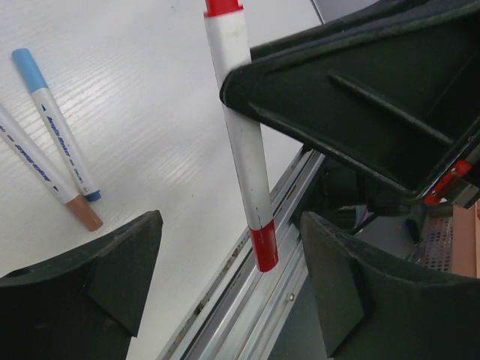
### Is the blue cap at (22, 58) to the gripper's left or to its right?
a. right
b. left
b

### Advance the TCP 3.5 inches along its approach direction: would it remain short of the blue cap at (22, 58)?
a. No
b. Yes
b

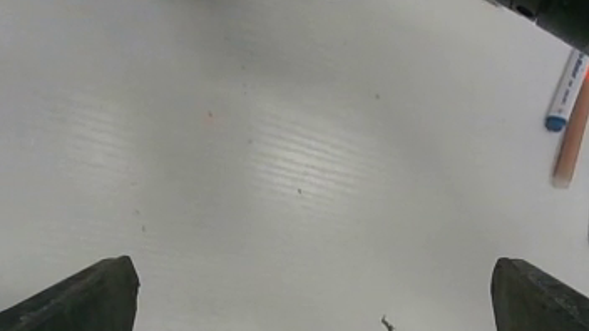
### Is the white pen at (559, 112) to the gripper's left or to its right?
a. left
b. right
b

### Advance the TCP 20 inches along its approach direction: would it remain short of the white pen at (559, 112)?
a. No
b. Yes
a

